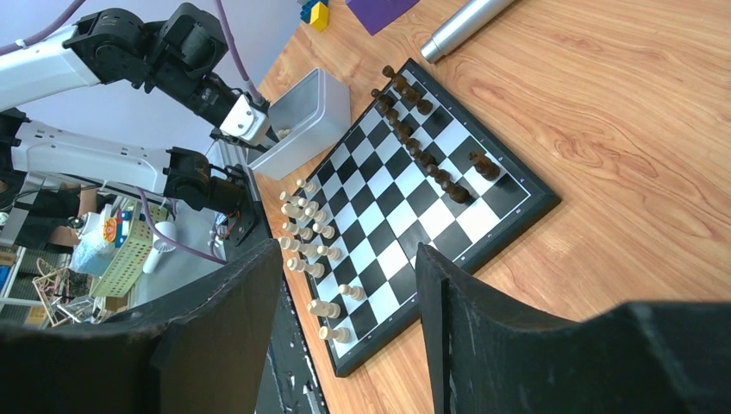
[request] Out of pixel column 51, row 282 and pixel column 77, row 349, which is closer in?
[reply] pixel column 77, row 349
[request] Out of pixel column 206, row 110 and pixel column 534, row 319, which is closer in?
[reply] pixel column 534, row 319
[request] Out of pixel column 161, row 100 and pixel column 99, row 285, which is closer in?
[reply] pixel column 161, row 100
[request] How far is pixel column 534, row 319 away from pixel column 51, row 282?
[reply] 194.2 in
